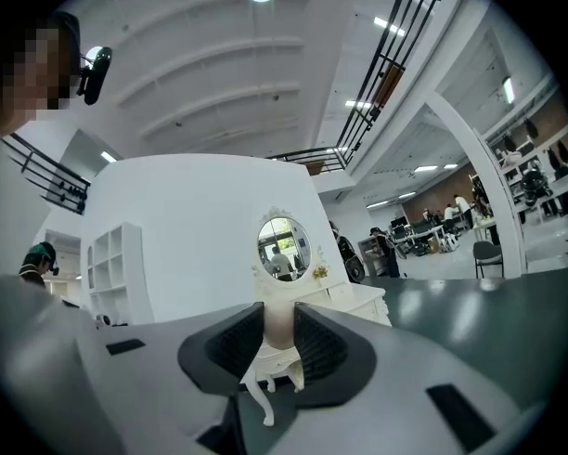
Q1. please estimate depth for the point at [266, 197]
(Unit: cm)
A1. Roughly 127.9 centimeters.

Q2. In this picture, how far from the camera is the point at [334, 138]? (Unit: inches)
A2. Roughly 176.4 inches.

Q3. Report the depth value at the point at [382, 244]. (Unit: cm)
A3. About 342.8 centimeters from the camera.

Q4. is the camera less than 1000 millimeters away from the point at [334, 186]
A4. no

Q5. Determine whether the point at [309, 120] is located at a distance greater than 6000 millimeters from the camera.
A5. no

